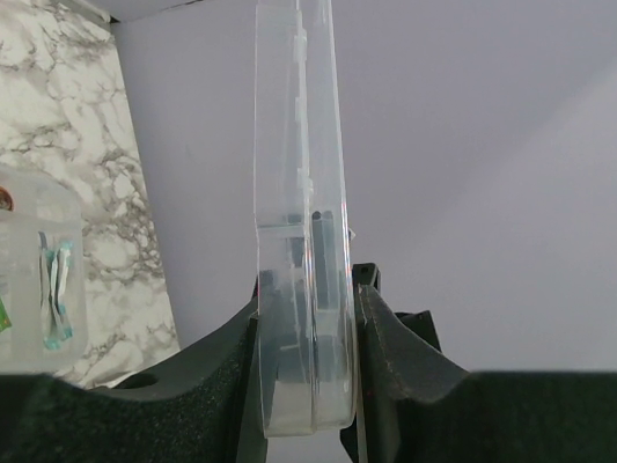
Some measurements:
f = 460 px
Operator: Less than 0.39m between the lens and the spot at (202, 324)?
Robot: Nope
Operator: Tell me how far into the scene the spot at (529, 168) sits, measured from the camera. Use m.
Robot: 0.74
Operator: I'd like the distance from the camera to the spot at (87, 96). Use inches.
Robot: 28
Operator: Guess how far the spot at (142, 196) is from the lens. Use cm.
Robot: 82
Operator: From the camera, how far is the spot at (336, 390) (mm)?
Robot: 105
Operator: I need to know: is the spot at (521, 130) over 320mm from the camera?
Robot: Yep
